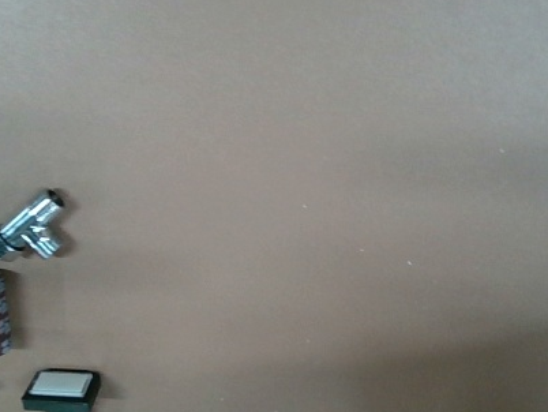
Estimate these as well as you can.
Where along the depth axis is the spot at column 547, row 403, counting from the camera?
[a] 40 centimeters
[b] 67 centimeters
[a]
Where along the depth axis is the spot at column 259, row 206, counting from the camera?
[a] 119 centimeters
[b] 214 centimeters
[c] 66 centimeters
[d] 37 centimeters
[d]
Where along the depth axis is the spot at column 10, row 288, counting from the camera?
[a] 59 centimeters
[b] 24 centimeters
[c] 16 centimeters
[d] 38 centimeters
[d]
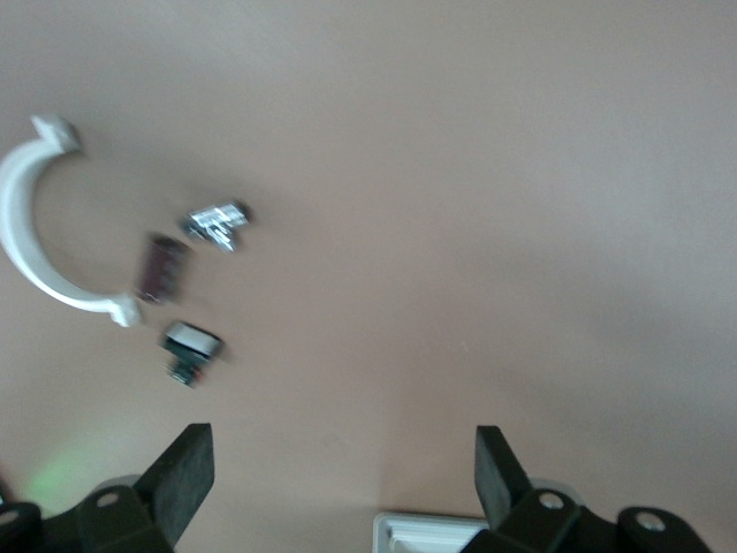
Where along the depth axis is the spot at column 38, row 36, counting from the camera?
[a] 22 centimeters
[b] 38 centimeters
[b]
Where along the depth axis is the spot at column 572, row 391, counting from the camera?
[a] 45 centimeters
[b] 27 centimeters
[a]
Where along the depth axis is the spot at column 61, row 141, counting from the camera?
[a] 40 centimeters
[b] 10 centimeters
[c] 20 centimeters
[a]
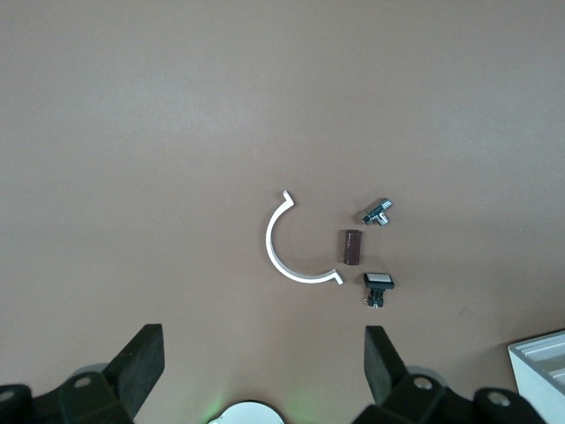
Where along the depth axis is the spot at column 342, row 277, counting from the camera?
[a] 31 centimeters
[b] 65 centimeters
[b]
Where along the depth axis is the spot at column 286, row 68, counting from the camera?
[a] 59 centimeters
[b] 313 centimeters
[c] 180 centimeters
[d] 103 centimeters
[a]
Where along the depth axis is the spot at column 10, row 271, counting from the camera?
[a] 31 centimeters
[b] 14 centimeters
[c] 149 centimeters
[d] 68 centimeters
[d]
